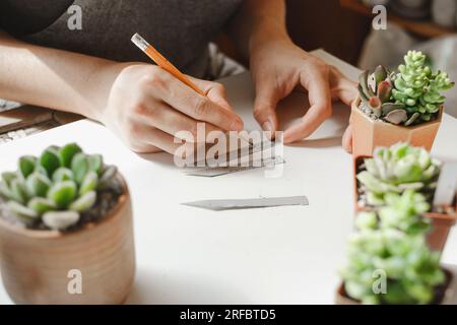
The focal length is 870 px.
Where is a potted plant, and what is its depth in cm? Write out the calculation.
Position in the image: (391, 268)
Edge pixels: (347, 257), (450, 283)
Size in the image = √((450 − 347)² + (283 − 257)²) = 106 px
Actual size ≈ 6.7 cm
Distance = focal length × actual size ÷ size in the image = 870 × 6.7 ÷ 106 = 55.0 cm
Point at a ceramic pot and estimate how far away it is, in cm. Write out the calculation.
Position in the image: (388, 132)
Edge pixels: (352, 132), (436, 134)
Size in the image = √((436 − 352)² + (134 − 132)²) = 84 px
Actual size ≈ 6.8 cm
Distance = focal length × actual size ÷ size in the image = 870 × 6.8 ÷ 84 = 70.4 cm
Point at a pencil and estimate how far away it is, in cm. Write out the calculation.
Position in the image: (169, 67)
Edge pixels: (133, 36), (252, 143)
Size in the image = √((252 − 133)² + (143 − 36)²) = 160 px
Actual size ≈ 13.4 cm
Distance = focal length × actual size ÷ size in the image = 870 × 13.4 ÷ 160 = 72.9 cm
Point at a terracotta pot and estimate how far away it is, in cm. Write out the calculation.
Position in the image: (438, 300)
Edge pixels: (335, 298), (452, 288)
Size in the image = √((452 − 335)² + (298 − 288)²) = 117 px
Actual size ≈ 7.8 cm
Distance = focal length × actual size ÷ size in the image = 870 × 7.8 ÷ 117 = 58.0 cm
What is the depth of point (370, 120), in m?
0.709
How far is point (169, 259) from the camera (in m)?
0.656
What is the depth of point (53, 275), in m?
0.575
